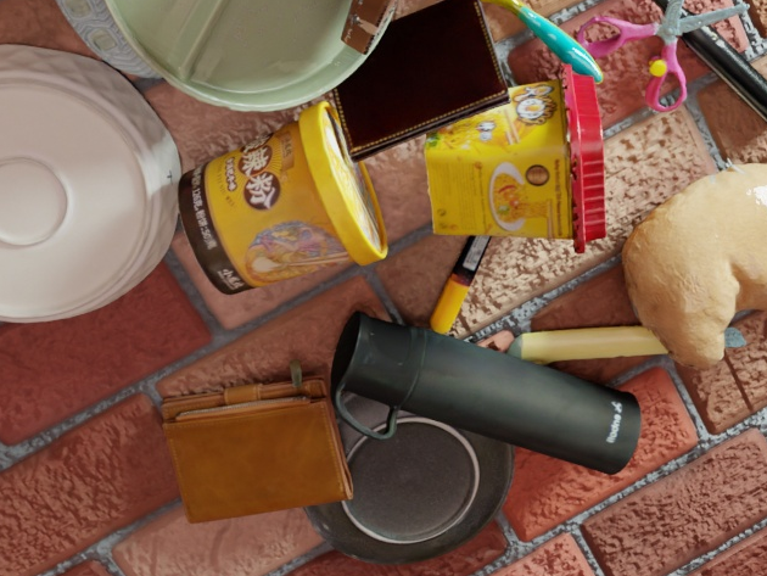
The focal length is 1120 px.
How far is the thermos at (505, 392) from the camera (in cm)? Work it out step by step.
Edges: (337, 345), (639, 437)
True span parallel to the image plane ≈ 24.7 cm
Span in the image = √((639 - 337)² + (437 - 345)²) = 316 px
Depth = focal length × true span / span in the image = 1120 × 24.7 / 316 = 87.5 cm
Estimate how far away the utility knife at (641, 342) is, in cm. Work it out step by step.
Edges: (507, 349), (741, 333)
True span parallel to the image plane ≈ 19.3 cm
Span in the image = √((741 - 507)² + (349 - 333)²) = 235 px
Depth = focal length × true span / span in the image = 1120 × 19.3 / 235 = 92.0 cm
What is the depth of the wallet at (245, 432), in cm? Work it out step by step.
Edges: (173, 467), (338, 425)
True span parallel to the image plane ≈ 13.1 cm
Span in the image = √((338 - 173)² + (467 - 425)²) = 170 px
Depth = focal length × true span / span in the image = 1120 × 13.1 / 170 = 86.3 cm
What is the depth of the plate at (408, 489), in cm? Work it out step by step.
Edges: (304, 509), (501, 509)
True span parallel to the image plane ≈ 16.0 cm
Span in the image = 501 - 304 = 197 px
Depth = focal length × true span / span in the image = 1120 × 16.0 / 197 = 91.0 cm
